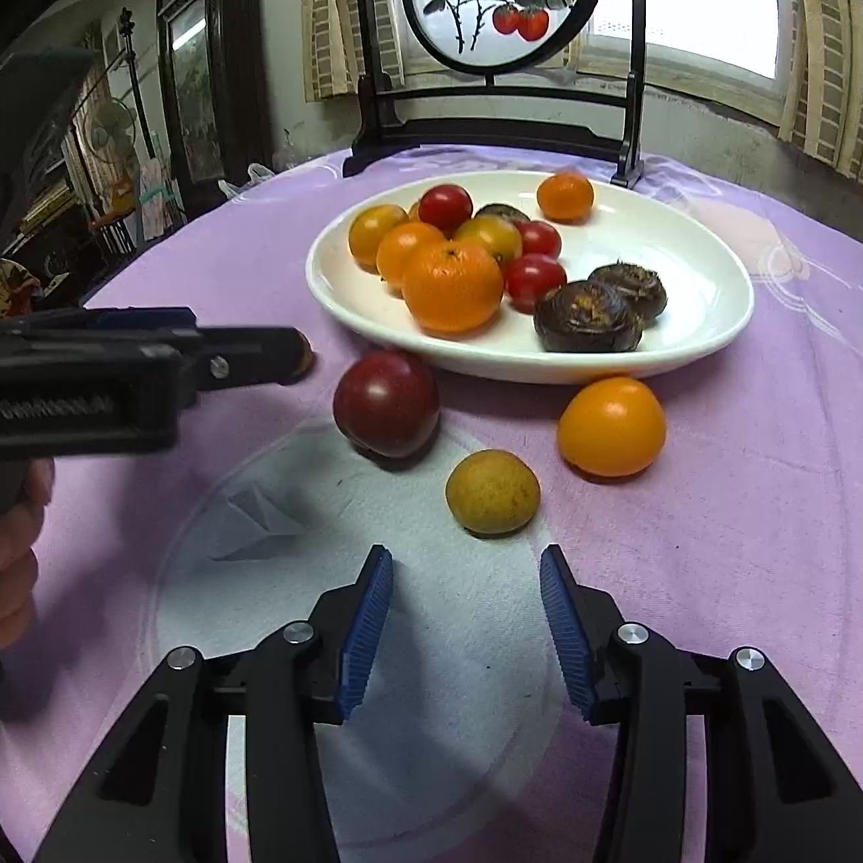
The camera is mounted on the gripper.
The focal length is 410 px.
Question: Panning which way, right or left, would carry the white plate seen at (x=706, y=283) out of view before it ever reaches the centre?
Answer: left

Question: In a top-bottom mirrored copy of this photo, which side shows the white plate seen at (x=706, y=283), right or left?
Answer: right

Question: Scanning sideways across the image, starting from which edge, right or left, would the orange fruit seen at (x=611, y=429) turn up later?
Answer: left

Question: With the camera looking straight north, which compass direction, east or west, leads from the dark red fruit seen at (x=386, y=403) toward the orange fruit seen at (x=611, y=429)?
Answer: east

